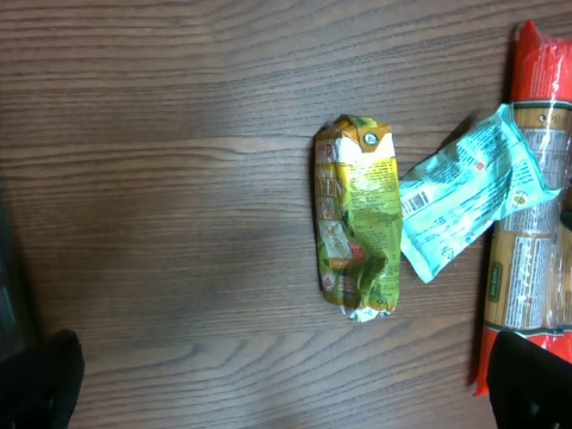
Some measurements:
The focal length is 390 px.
**In this image, is the barcode @ (414,204) less than 10 cm from the tips of the fingers?
1: Yes 2: No**
2

**how far is the teal packet away from the gripper tips
1: 25.9 cm 2: 37.2 cm**
1

